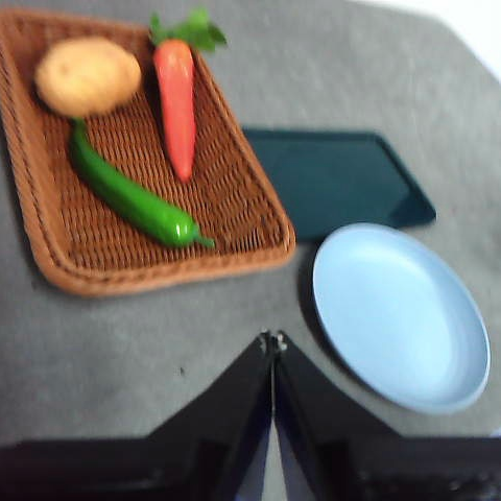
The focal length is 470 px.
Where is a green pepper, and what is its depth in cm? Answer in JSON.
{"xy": [129, 196], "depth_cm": 36.9}
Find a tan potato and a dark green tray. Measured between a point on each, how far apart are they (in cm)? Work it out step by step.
Tan potato: pixel (87, 75), depth ≈ 40.0 cm
Dark green tray: pixel (334, 179), depth ≈ 55.3 cm
Gap in the image plane ≈ 23.6 cm
Depth gap = 55.3 - 40.0 = 15.3 cm
Distance = sqrt(gap in the image plane^2 + depth gap^2) = sqrt(23.6^2 + 15.3^2) = 28.1 cm
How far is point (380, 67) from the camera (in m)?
0.791
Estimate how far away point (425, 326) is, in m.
0.477
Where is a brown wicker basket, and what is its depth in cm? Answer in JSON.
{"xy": [46, 245], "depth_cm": 28.6}
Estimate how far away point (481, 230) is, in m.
0.629
